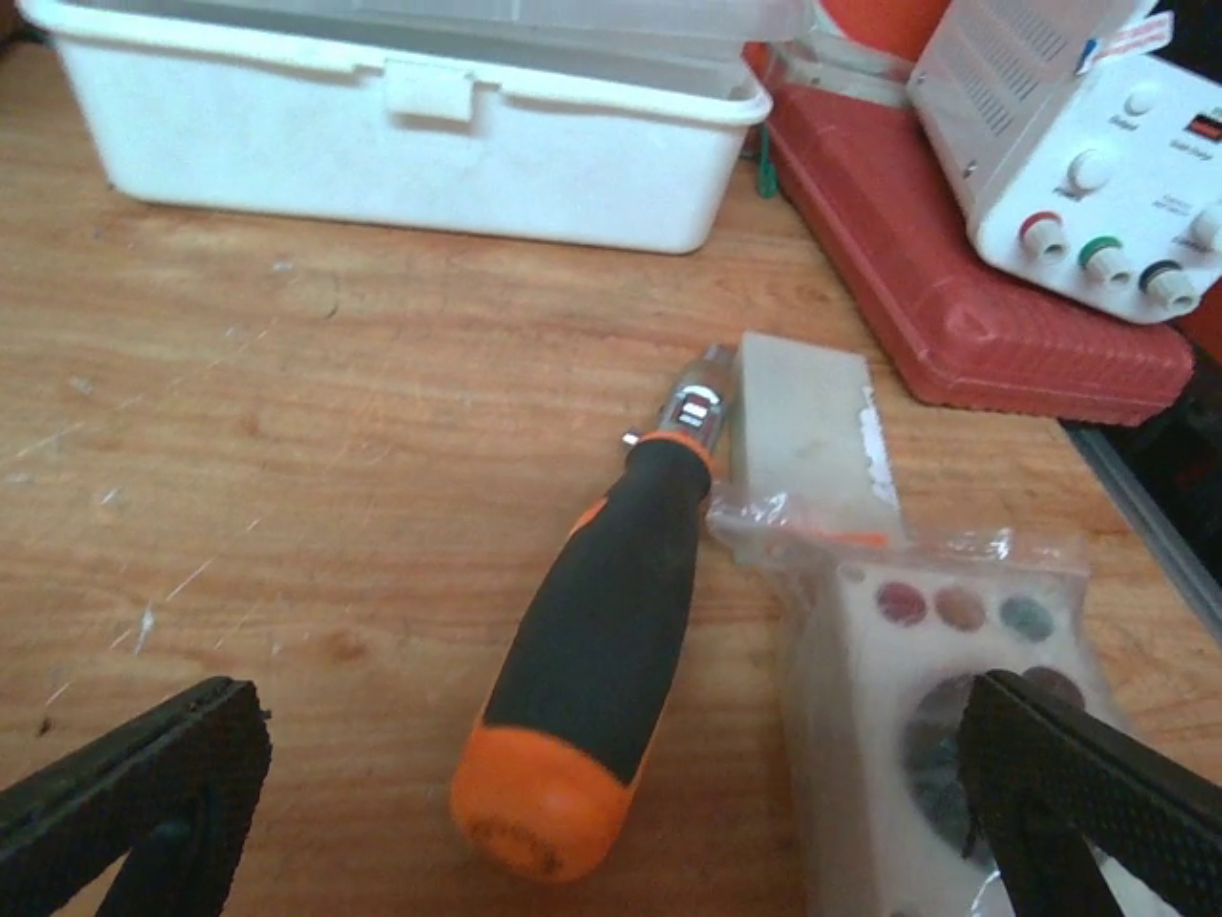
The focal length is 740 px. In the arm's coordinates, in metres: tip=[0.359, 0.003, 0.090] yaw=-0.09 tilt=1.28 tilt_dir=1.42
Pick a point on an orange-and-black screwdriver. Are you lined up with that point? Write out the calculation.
Orange-and-black screwdriver: at (558, 746)
Going straight down, the gripper lands at: (559, 845)
Error right in the picture ≈ -0.002 m
Error up in the picture ≈ 0.015 m
Picture right, in the arm's axes = (cos(yaw), sin(yaw)) = (cos(-0.09), sin(-0.09)) = (0.996, -0.090)
Picture up, in the arm's axes = (-sin(yaw), cos(yaw)) = (0.090, 0.996)
Move = error right × picture right + error up × picture up = -0.002 × (0.996, -0.090) + 0.015 × (0.090, 0.996) = (-0.001, 0.015) m
Goal = tip + move = (0.359, 0.003) + (-0.001, 0.015) = (0.358, 0.018) m
Distance to move = √((-0.001)² + 0.015²) = 0.015 m
Lined up (within 0.02 m)? 0.015 < 0.02, so yes
